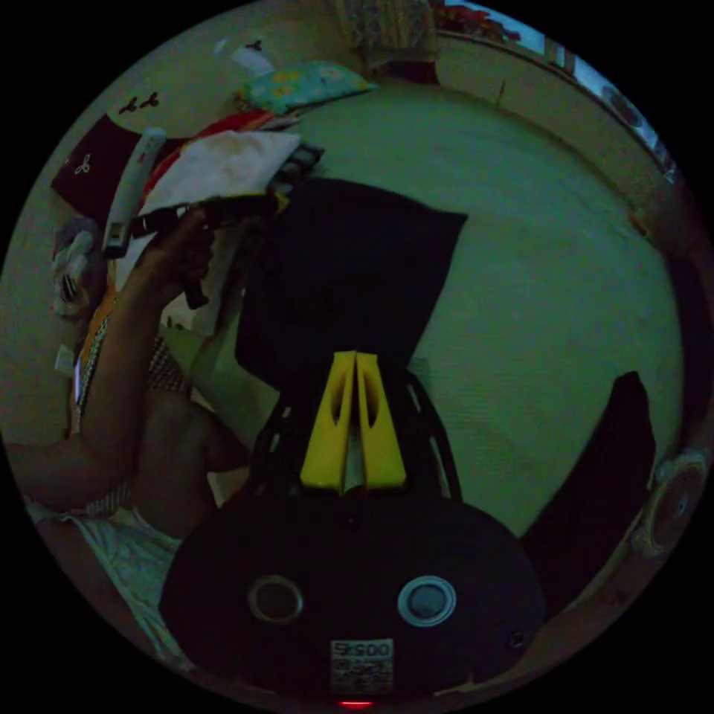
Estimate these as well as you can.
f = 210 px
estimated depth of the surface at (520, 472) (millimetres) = 194
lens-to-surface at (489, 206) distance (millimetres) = 258
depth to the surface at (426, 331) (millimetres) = 243
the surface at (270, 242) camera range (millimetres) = 265
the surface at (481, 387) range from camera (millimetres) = 222
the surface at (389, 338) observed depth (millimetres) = 241
